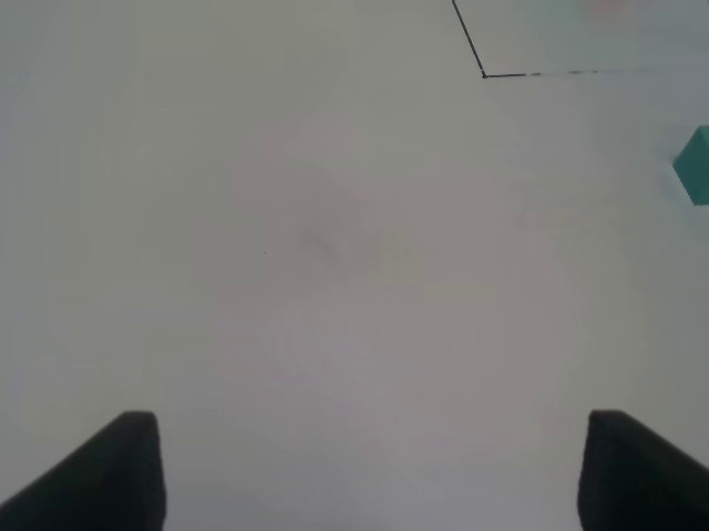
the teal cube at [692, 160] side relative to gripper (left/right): right
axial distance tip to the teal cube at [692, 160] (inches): 13.9
